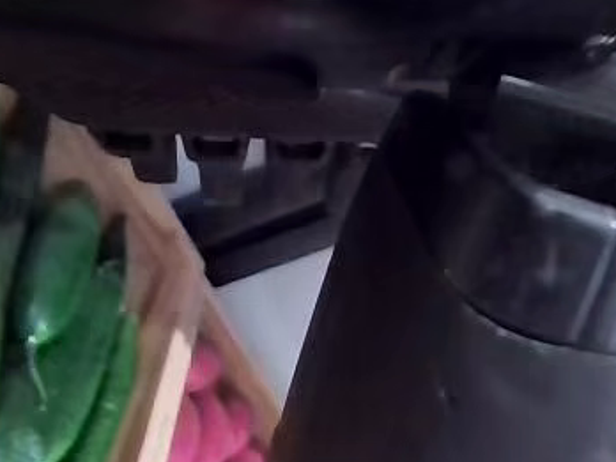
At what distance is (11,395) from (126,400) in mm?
104

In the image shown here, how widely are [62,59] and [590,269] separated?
0.06 metres

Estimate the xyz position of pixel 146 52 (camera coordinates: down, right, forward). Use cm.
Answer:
(-1.8, -1.7, 5.5)

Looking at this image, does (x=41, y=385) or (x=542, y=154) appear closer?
(x=542, y=154)

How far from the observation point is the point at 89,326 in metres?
0.37

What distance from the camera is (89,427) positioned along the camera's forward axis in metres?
0.36

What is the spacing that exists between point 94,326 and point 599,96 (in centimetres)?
37.6

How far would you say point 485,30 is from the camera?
0.170 feet

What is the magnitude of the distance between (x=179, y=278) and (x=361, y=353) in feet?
1.63

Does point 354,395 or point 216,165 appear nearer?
point 354,395

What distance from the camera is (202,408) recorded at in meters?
0.49

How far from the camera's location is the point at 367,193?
61mm

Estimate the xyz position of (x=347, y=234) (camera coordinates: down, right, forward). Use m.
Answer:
(0.001, 0.005, 0.066)

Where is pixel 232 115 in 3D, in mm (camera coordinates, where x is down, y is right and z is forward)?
(-15, -10, 70)

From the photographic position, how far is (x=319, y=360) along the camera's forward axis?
0.226 ft

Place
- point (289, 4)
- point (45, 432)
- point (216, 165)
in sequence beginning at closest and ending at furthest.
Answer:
1. point (289, 4)
2. point (216, 165)
3. point (45, 432)

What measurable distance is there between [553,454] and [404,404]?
1.5 centimetres

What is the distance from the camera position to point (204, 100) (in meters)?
0.07

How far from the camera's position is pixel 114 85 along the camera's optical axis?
62mm

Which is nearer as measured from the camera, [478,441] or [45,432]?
[478,441]

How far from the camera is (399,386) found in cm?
5.8

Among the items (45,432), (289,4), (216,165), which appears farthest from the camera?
(45,432)
